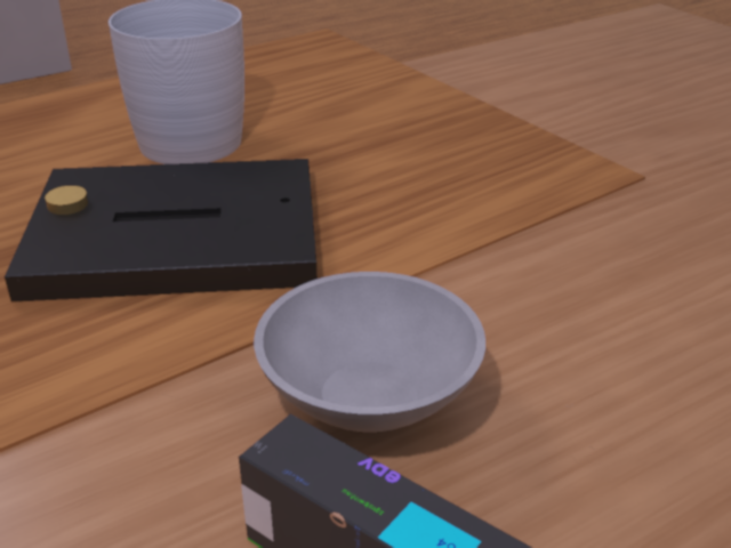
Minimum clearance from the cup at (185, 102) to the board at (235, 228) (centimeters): 2.8
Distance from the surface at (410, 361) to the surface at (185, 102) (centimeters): 26.0
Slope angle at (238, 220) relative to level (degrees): 0
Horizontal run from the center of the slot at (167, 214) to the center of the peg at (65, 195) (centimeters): 6.3
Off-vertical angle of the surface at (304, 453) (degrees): 90
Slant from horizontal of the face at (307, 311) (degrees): 60
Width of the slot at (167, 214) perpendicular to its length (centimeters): 1.1
